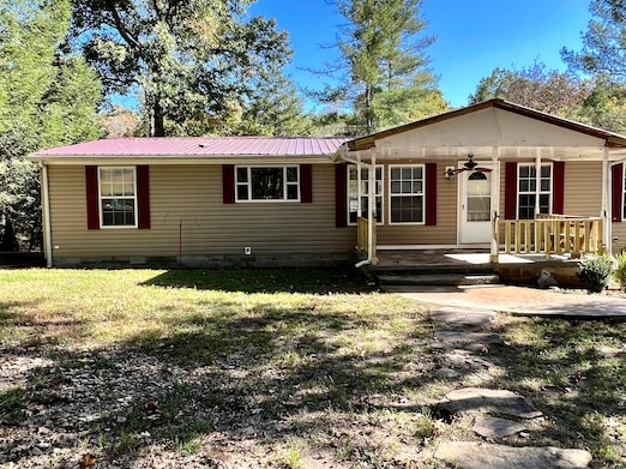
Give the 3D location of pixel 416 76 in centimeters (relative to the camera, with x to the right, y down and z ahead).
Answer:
(459, -699, 2031)

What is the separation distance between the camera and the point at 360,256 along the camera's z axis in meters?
9.62

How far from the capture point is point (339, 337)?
5038 millimetres

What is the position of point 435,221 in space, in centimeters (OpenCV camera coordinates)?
(291, -31, 1089)

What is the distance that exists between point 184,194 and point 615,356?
353 inches

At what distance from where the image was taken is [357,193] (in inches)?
426

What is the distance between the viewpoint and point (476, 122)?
7.88 m

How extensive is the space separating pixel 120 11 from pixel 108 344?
61.0 ft

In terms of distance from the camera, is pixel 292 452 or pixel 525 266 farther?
pixel 525 266

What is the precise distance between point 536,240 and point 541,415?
6281 mm

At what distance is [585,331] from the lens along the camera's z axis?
17.5 feet

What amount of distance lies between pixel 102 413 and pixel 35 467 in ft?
2.25

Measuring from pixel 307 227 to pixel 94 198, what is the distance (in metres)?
4.89

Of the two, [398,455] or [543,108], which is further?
[543,108]

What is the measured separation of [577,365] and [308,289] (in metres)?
4.57

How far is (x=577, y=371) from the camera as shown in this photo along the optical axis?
13.4 feet

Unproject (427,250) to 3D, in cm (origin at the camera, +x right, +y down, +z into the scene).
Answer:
(263, 36, 1058)

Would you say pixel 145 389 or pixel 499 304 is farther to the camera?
pixel 499 304

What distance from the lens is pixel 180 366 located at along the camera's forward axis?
4.19 meters

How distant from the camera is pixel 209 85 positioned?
64.7 feet

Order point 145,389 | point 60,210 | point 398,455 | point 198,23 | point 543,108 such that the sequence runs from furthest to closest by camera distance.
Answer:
point 543,108, point 198,23, point 60,210, point 145,389, point 398,455

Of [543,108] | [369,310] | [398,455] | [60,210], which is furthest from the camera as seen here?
[543,108]

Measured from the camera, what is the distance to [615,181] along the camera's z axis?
35.3 feet
